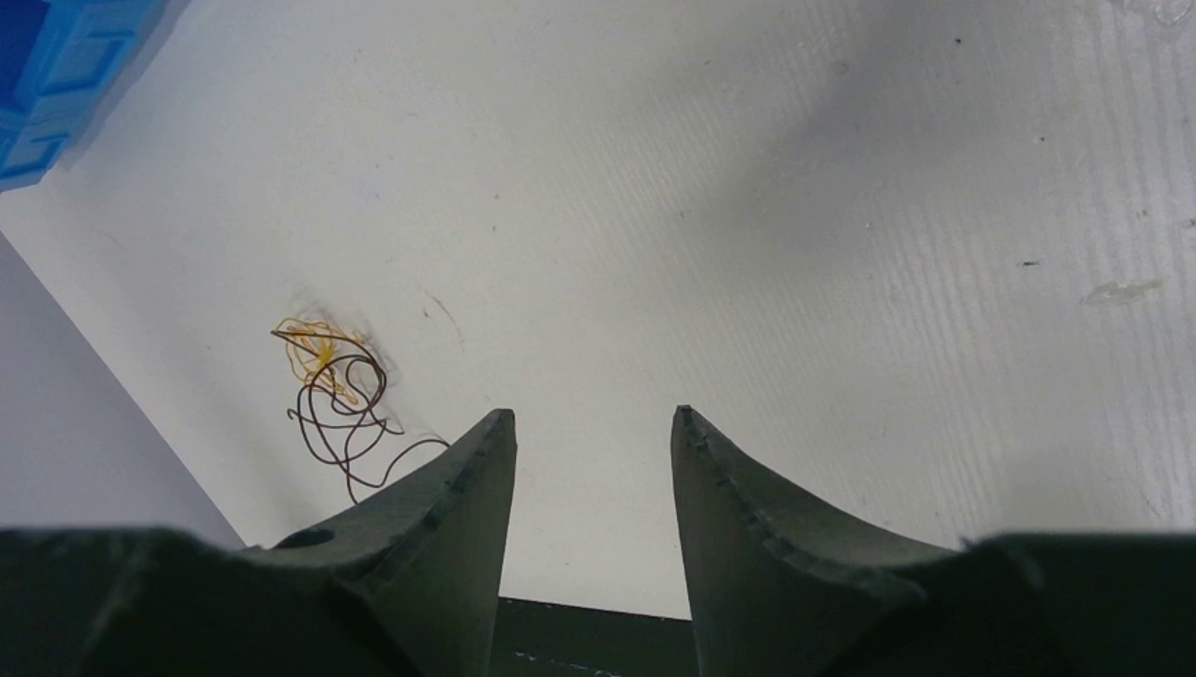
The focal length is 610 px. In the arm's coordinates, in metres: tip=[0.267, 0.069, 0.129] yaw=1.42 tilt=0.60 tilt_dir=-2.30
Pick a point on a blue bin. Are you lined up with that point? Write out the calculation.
Blue bin: pixel (68, 38)
Where the gripper would land if it went straight down: (742, 244)
Offset right in the image ≈ -0.337 m
Offset up in the image ≈ 0.060 m
Image right, in the arm's axes = (cos(yaw), sin(yaw)) = (cos(1.42), sin(1.42)) = (0.150, 0.989)
Image up, in the arm's axes = (-sin(yaw), cos(yaw)) = (-0.989, 0.150)
Move = offset right · image right + offset up · image up = -0.337 · (0.150, 0.989) + 0.060 · (-0.989, 0.150) = (-0.110, -0.324) m
Goal = tip + move = (0.267, 0.069) + (-0.110, -0.324) = (0.157, -0.255) m
Length of the move = √((-0.110)² + (-0.324)²) = 0.342 m
Lined up (within 0.02 m)? 0.342 ≥ 0.02, so no
